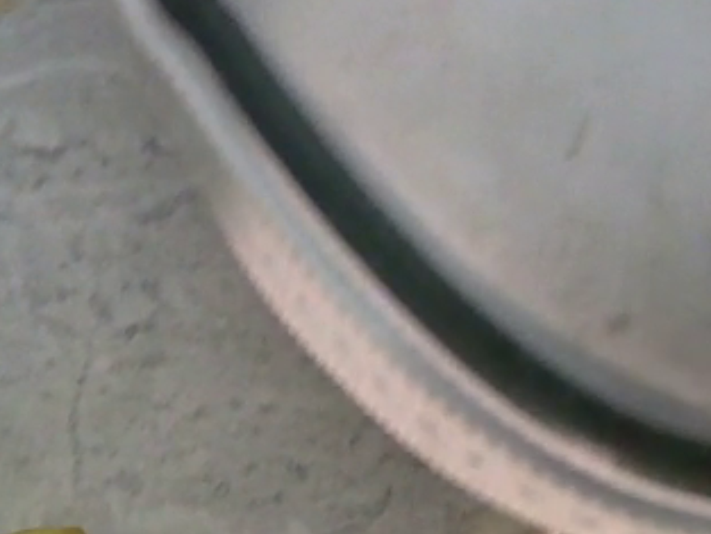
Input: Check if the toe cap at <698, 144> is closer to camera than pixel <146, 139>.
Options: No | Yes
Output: Yes
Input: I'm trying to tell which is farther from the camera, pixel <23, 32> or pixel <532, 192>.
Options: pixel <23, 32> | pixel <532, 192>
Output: pixel <23, 32>
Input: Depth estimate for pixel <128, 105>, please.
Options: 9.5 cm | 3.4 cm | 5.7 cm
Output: 9.5 cm
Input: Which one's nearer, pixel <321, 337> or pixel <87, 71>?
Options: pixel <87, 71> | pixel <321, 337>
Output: pixel <321, 337>
